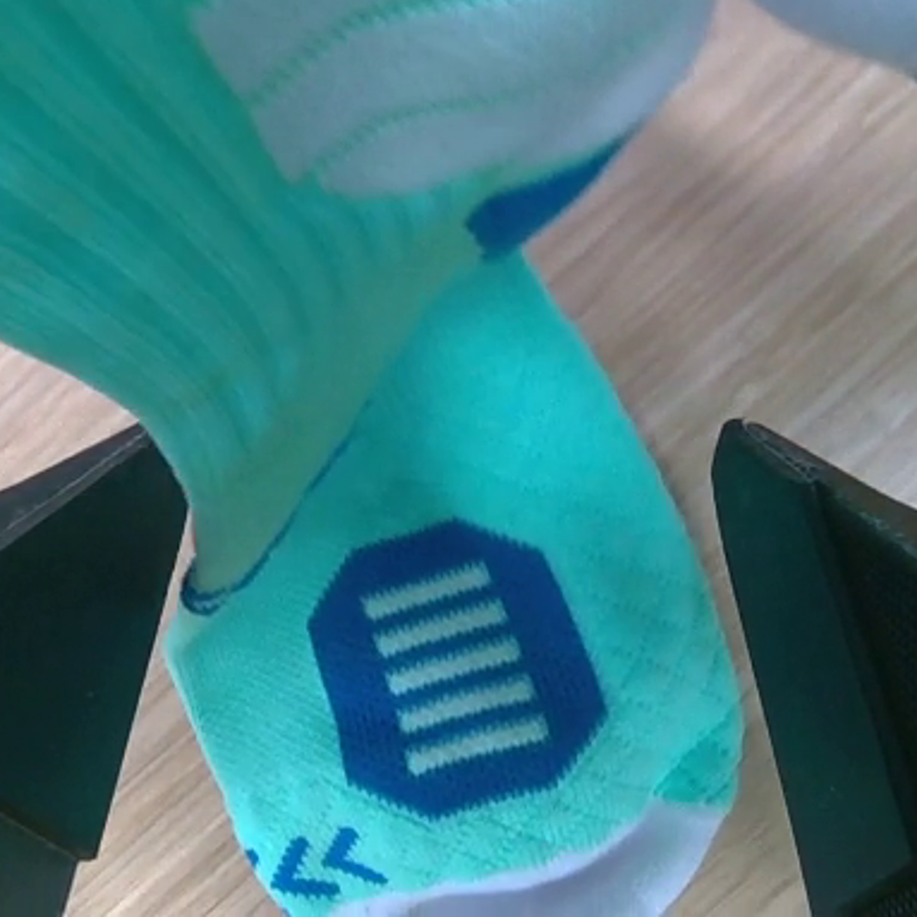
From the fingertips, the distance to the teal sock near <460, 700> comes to 44 mm.
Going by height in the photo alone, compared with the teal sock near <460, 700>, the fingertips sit higher.
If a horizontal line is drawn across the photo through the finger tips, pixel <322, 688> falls below it.
